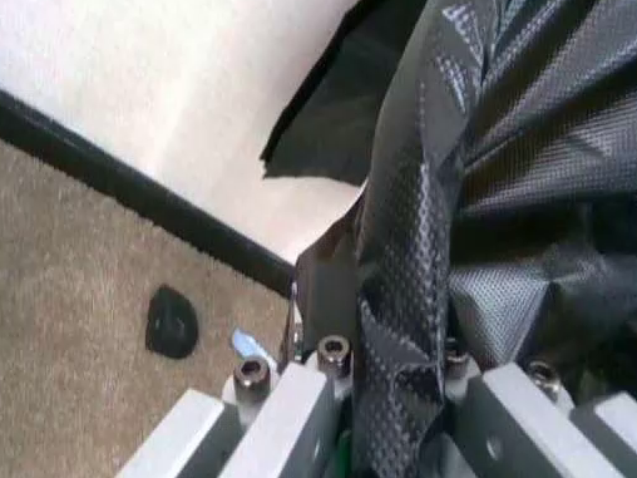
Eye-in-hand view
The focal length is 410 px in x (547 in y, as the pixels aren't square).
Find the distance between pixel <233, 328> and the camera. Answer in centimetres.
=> Somewhere near 51.3 centimetres.
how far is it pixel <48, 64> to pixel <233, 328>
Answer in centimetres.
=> Around 28.1 centimetres, point to point.
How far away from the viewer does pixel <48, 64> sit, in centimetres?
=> It's about 35.5 centimetres away.
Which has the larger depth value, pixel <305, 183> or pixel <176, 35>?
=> Pixel <305, 183>.
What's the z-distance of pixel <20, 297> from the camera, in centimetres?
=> Looks like 37.9 centimetres.
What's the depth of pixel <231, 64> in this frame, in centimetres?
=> Looks like 34.7 centimetres.
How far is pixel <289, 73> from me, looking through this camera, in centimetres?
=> 35.1 centimetres.
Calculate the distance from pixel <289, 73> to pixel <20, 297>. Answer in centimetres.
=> It's about 29.1 centimetres.
